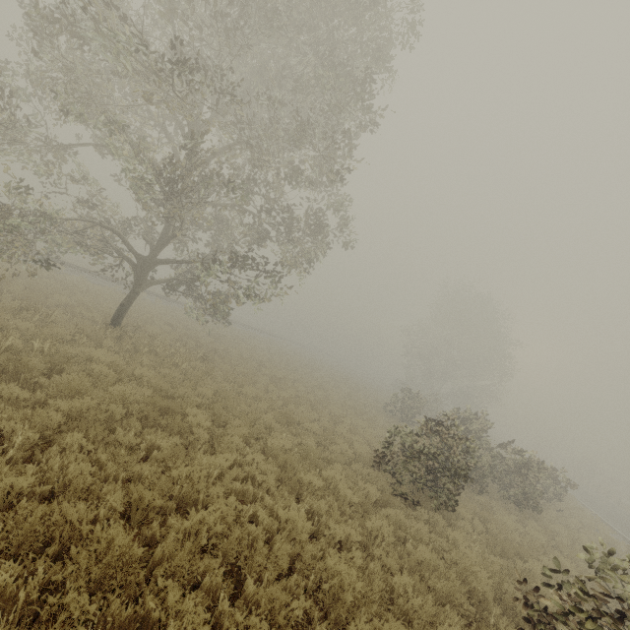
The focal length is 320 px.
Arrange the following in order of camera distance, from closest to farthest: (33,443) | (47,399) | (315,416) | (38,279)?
(33,443), (47,399), (315,416), (38,279)

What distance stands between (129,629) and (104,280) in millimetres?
28260

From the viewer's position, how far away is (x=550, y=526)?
13.3 meters

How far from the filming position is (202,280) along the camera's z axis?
12.6 metres

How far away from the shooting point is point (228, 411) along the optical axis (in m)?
10.5

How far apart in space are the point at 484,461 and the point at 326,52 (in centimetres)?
1729

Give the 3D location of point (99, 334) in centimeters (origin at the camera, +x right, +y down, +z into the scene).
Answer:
(-794, 71, 1162)

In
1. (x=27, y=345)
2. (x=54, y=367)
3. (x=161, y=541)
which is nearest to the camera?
(x=161, y=541)

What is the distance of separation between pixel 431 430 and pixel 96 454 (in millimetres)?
9976

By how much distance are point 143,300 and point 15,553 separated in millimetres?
25873

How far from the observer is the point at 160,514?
530 centimetres

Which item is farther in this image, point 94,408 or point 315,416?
point 315,416

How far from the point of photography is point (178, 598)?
3.75m

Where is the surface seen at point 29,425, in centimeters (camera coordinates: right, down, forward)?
(-496, 192, 547)

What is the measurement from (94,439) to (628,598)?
952 cm

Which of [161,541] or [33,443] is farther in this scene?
[33,443]

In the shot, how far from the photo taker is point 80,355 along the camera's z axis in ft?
31.0

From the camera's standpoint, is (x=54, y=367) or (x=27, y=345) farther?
(x=27, y=345)

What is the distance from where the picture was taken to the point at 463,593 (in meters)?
6.30

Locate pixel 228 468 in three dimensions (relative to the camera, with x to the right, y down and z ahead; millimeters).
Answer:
(-2097, 3726, 7668)

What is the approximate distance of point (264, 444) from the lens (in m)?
9.69

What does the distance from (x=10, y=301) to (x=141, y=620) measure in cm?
1197
